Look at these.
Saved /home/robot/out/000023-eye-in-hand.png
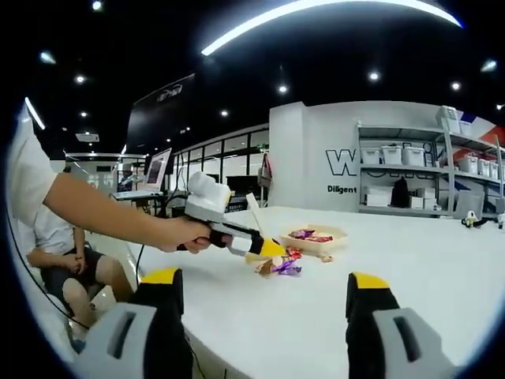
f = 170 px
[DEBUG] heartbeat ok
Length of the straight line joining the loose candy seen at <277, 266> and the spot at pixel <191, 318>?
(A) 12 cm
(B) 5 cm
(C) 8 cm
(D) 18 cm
D
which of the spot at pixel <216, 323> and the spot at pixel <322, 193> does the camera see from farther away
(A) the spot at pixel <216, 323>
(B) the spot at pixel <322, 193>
B
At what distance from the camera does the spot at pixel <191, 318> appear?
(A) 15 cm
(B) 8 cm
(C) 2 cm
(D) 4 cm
A
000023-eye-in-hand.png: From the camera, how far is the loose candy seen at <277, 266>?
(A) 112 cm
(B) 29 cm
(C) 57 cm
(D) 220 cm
B
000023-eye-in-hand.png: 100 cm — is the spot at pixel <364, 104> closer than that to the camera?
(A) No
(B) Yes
A
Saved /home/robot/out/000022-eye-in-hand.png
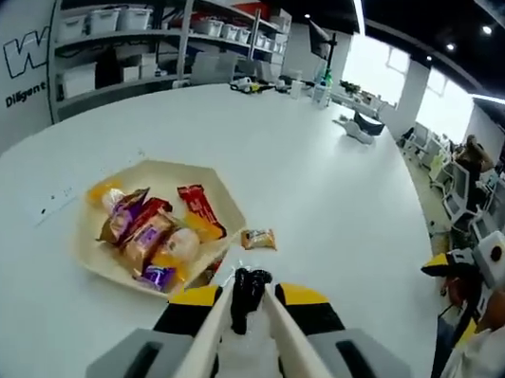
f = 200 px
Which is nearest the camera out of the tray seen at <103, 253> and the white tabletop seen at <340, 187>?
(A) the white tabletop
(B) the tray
B
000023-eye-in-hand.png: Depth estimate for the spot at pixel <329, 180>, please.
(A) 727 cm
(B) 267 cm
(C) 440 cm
B
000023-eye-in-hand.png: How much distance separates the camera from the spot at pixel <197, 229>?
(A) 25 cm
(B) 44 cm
A
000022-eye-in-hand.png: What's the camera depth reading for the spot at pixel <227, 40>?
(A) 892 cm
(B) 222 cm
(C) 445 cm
B
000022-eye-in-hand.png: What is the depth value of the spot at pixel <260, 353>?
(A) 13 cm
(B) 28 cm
A
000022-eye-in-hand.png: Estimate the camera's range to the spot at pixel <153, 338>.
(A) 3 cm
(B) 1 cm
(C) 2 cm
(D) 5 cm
D
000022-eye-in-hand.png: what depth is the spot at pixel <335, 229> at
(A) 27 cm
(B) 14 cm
A
